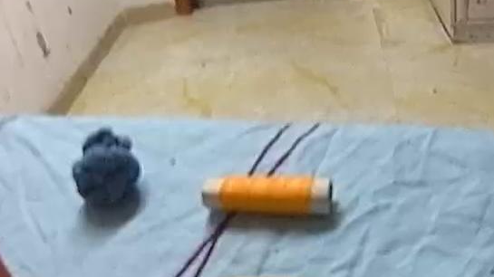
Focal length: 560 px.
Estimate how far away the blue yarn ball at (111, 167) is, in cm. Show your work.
Actual size ~ 3.3 cm
Opposite edges: (74, 182), (136, 158)
Size in pixels = sqrt((136 - 74)**2 + (182 - 158)**2) = 66 px
Distance = focal length * actual size / size in pixels = 560 * 3.3 / 66 = 28.0 cm
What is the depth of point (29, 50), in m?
1.816
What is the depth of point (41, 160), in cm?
32.4
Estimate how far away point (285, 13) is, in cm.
240.5
